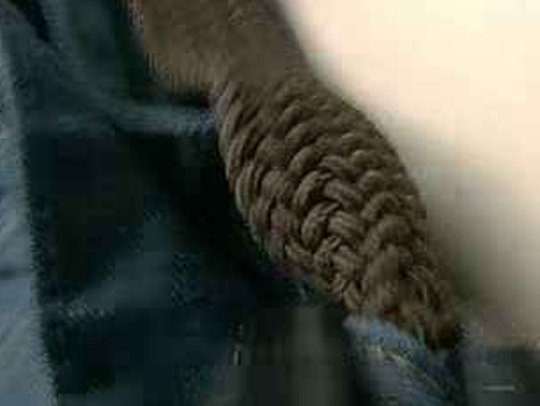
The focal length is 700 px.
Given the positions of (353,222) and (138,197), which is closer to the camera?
(353,222)

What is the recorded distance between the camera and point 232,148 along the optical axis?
0.111m

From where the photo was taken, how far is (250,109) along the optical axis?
0.113 meters

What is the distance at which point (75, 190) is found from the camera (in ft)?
0.387

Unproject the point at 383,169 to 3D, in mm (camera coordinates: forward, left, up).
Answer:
(100, -16, 5)

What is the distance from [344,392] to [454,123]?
0.064 m

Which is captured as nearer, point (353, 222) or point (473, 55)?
point (353, 222)

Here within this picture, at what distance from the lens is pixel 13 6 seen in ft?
0.503

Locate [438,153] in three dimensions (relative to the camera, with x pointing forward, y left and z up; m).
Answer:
(0.118, -0.029, 0.008)

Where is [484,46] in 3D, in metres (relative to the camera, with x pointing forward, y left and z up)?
(0.119, -0.037, 0.026)

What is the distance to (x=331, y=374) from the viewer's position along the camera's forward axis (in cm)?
7.0

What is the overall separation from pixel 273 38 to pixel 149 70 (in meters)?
0.026

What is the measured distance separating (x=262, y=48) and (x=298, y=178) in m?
0.046

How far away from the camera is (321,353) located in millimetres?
73

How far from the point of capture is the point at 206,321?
0.108 meters

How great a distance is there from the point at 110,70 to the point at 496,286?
0.089 meters

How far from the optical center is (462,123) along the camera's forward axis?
116 millimetres

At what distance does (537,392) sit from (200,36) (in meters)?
0.103

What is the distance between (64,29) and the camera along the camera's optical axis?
15.1 cm

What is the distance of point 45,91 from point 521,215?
3.41 inches

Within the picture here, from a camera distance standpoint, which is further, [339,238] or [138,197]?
[138,197]
